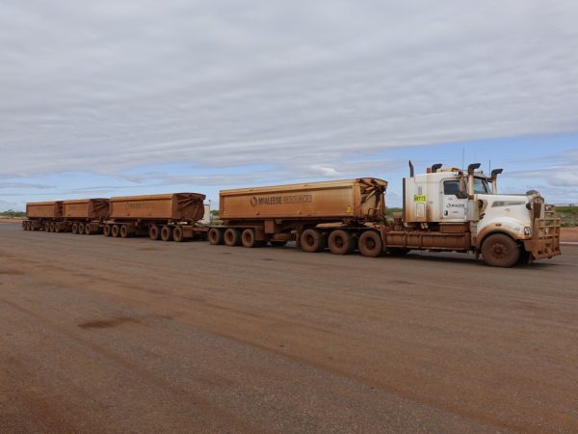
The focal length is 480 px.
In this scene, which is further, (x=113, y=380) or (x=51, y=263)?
(x=51, y=263)

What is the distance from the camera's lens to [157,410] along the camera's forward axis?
152 inches

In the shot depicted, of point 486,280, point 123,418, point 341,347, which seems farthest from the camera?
point 486,280

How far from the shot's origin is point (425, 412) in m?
3.81

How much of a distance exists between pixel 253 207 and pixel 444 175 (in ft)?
30.6

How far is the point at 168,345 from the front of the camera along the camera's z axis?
18.6 feet

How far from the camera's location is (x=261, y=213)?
848 inches

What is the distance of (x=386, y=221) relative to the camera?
59.6ft

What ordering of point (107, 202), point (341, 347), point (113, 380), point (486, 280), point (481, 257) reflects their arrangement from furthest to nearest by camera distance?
1. point (107, 202)
2. point (481, 257)
3. point (486, 280)
4. point (341, 347)
5. point (113, 380)

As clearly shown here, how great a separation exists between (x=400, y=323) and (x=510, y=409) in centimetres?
288

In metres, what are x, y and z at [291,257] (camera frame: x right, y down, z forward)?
(0.09, 1.44, 17.12)

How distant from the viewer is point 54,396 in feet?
13.5

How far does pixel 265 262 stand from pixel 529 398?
11.3m

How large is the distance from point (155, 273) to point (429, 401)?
923 centimetres

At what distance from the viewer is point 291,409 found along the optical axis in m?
3.87

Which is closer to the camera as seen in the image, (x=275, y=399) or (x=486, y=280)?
(x=275, y=399)

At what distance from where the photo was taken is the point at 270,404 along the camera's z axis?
3.97 metres

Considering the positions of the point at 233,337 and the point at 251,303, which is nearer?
the point at 233,337

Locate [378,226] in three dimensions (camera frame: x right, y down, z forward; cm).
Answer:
(325, 33, 1734)

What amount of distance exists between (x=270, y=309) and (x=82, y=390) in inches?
148

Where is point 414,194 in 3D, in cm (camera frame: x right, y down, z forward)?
(425, -77, 1611)

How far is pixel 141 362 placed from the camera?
16.6ft

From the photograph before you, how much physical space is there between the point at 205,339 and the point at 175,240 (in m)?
21.0
